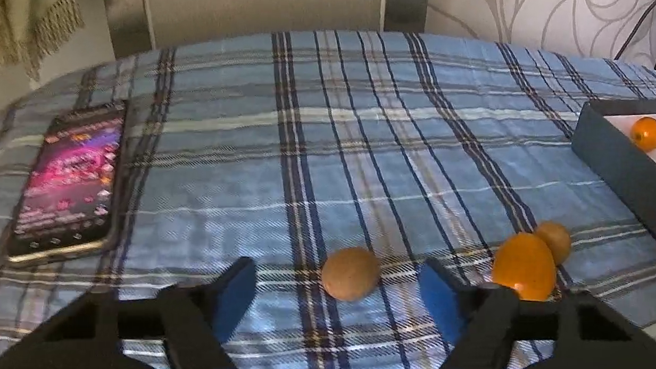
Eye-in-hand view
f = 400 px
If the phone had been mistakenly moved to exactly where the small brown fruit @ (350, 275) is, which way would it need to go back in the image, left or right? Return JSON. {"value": "left"}
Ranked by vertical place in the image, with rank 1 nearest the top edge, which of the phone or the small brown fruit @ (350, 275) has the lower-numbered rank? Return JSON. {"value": "the phone"}
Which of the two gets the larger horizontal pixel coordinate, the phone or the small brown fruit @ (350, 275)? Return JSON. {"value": "the small brown fruit"}
